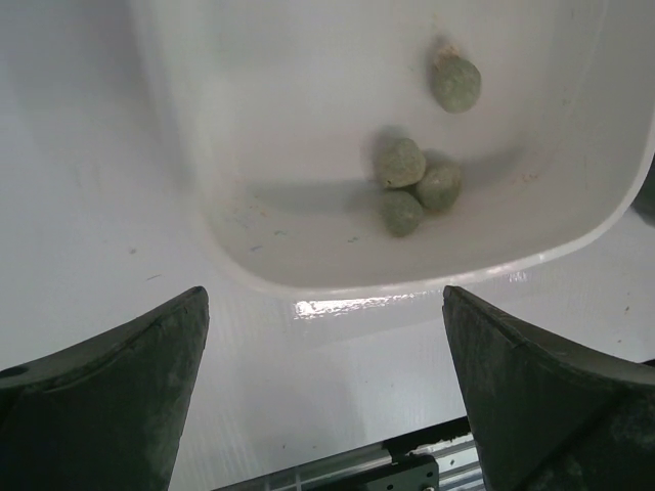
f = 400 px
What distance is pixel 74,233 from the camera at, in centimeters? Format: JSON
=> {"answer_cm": 24.4}
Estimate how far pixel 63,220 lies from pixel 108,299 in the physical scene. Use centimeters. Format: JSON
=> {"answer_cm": 5.7}
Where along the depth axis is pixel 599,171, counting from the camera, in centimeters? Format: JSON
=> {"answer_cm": 25.9}
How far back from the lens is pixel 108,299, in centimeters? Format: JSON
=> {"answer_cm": 26.1}
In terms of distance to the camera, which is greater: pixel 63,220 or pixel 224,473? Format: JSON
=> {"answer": "pixel 224,473"}
